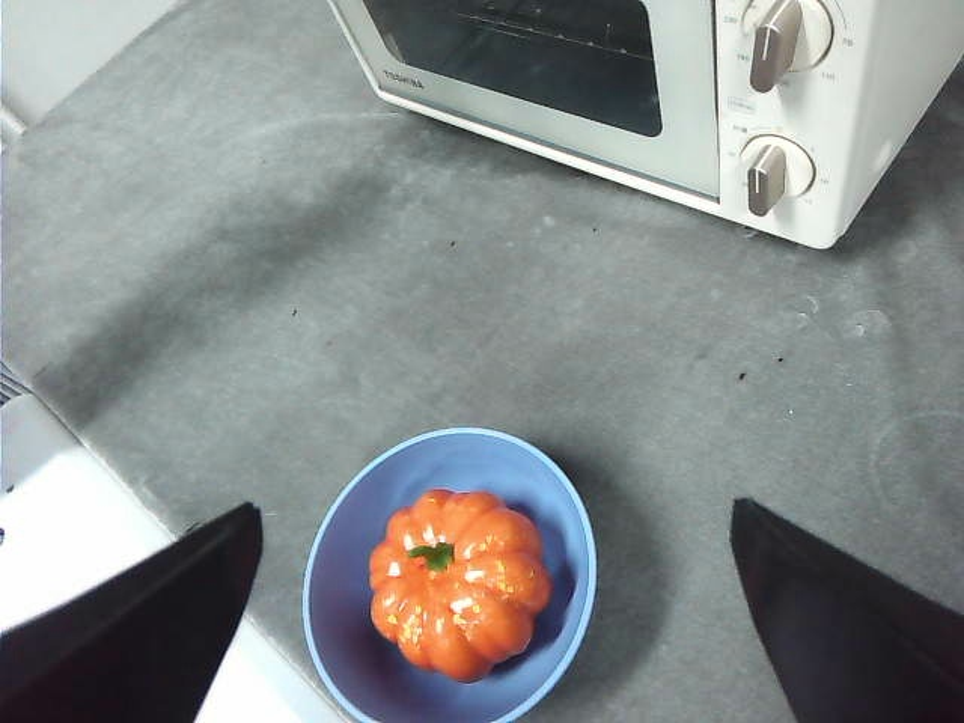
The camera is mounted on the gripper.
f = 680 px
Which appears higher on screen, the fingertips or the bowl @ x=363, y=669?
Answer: The fingertips.
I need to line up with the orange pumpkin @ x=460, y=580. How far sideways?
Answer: Left 1.5 cm.
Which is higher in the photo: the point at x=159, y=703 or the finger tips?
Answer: The finger tips.
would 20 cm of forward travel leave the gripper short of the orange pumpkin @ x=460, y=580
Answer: No.
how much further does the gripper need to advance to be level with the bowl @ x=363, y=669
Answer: 13.1 cm.
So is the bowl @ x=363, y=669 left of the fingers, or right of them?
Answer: Left.
